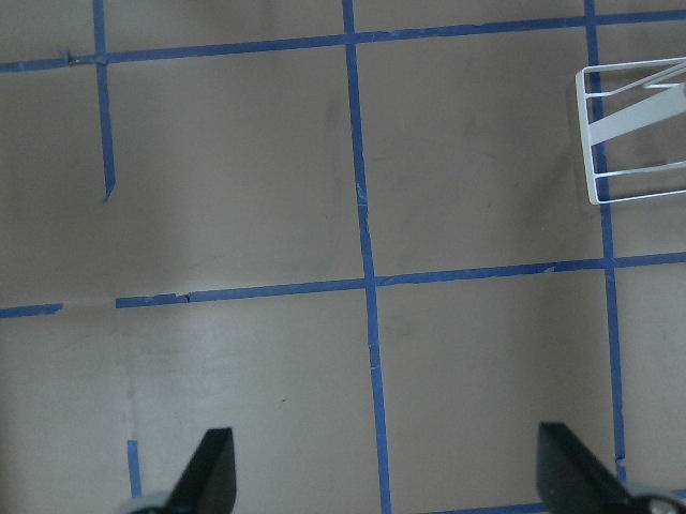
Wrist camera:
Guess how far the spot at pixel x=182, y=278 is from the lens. 19.4 inches.
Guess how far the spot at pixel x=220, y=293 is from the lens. 19.4 inches.
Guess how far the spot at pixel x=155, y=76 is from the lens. 19.2 inches.
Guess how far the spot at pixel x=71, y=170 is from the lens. 19.2 inches.
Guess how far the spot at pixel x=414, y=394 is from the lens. 19.5 inches.
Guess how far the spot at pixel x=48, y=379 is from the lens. 19.4 inches.
